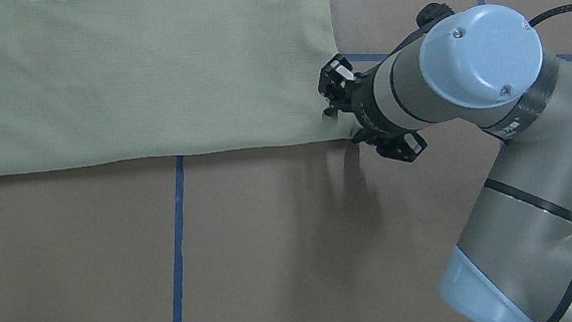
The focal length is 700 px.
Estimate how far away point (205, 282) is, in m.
0.796
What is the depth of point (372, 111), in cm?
66.8
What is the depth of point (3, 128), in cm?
83.5
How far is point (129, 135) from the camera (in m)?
0.833
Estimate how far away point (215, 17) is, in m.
0.908
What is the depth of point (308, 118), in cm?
84.0
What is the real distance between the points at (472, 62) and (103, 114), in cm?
46.9
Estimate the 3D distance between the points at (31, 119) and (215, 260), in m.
0.275
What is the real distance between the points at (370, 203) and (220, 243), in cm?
18.5
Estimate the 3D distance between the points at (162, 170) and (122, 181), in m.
0.049
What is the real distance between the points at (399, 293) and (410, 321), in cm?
3.2
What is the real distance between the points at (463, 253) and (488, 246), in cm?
2.2
